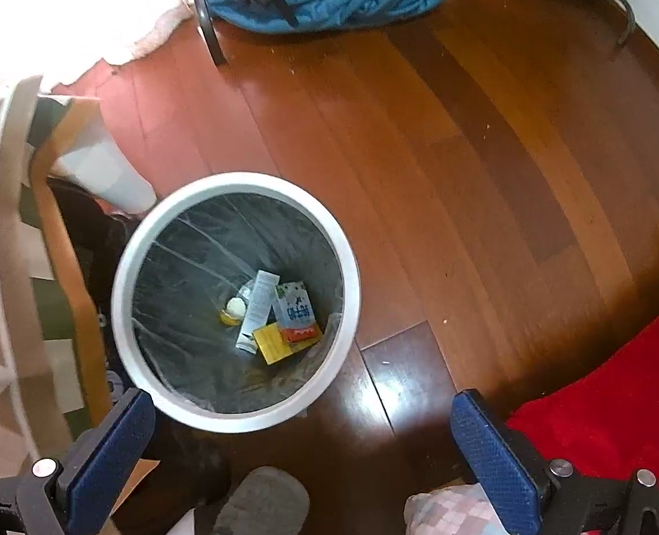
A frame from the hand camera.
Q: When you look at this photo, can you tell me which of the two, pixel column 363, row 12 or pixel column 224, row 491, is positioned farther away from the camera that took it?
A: pixel column 363, row 12
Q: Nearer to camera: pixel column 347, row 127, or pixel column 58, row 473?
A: pixel column 58, row 473
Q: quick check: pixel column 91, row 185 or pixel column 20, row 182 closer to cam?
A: pixel column 20, row 182
